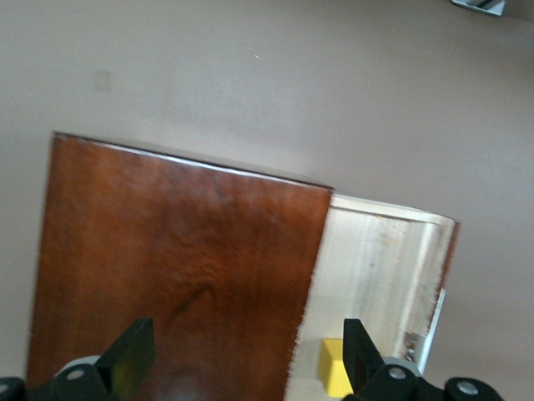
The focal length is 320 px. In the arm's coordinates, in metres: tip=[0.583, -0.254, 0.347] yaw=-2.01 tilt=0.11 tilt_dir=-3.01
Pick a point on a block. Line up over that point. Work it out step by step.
Block: pixel (331, 368)
Spot straight below the gripper: (249, 243)
Gap right in the image ~ 0.092 m
Gap up in the image ~ -0.172 m
Image right, in the arm's axes = (cos(yaw), sin(yaw)) = (cos(-2.01), sin(-2.01)) = (-0.425, -0.905)
Image up, in the arm's axes = (-sin(yaw), cos(yaw)) = (0.905, -0.425)
Move = gap right * image right + gap up * image up = 0.092 * (-0.425, -0.905) + (-0.172) * (0.905, -0.425) = (-0.195, -0.010) m
New position = tip + move = (0.583, -0.254) + (-0.195, -0.010) = (0.388, -0.264) m
Distance to move = sqrt((-0.195)**2 + (-0.010)**2) = 0.195 m
Lined up before moving (within 0.02 m)? 0.195 >= 0.02, so no
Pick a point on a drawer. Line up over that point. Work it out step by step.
Drawer: pixel (375, 268)
Spot straight below the gripper: (249, 243)
Gap right in the image ~ 0.162 m
Gap up in the image ~ -0.069 m
Image right, in the arm's axes = (cos(yaw), sin(yaw)) = (cos(-2.01), sin(-2.01)) = (-0.425, -0.905)
Image up, in the arm's axes = (-sin(yaw), cos(yaw)) = (0.905, -0.425)
Move = gap right * image right + gap up * image up = 0.162 * (-0.425, -0.905) + (-0.069) * (0.905, -0.425) = (-0.131, -0.117) m
New position = tip + move = (0.583, -0.254) + (-0.131, -0.117) = (0.452, -0.371) m
Distance to move = sqrt((-0.131)**2 + (-0.117)**2) = 0.176 m
Lined up before moving (within 0.02 m)? 0.176 >= 0.02, so no
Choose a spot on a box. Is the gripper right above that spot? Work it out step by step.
Box: pixel (184, 251)
Spot straight below the gripper: (249, 243)
Gap right in the image ~ -0.061 m
Gap up in the image ~ -0.005 m
Image right, in the arm's axes = (cos(yaw), sin(yaw)) = (cos(-2.01), sin(-2.01)) = (-0.425, -0.905)
Image up, in the arm's axes = (-sin(yaw), cos(yaw)) = (0.905, -0.425)
Move = gap right * image right + gap up * image up = -0.061 * (-0.425, -0.905) + (-0.005) * (0.905, -0.425) = (0.021, 0.057) m
New position = tip + move = (0.583, -0.254) + (0.021, 0.057) = (0.604, -0.197) m
Distance to move = sqrt(0.021**2 + 0.057**2) = 0.061 m
Lined up (within 0.02 m)? 0.061 >= 0.02, so no
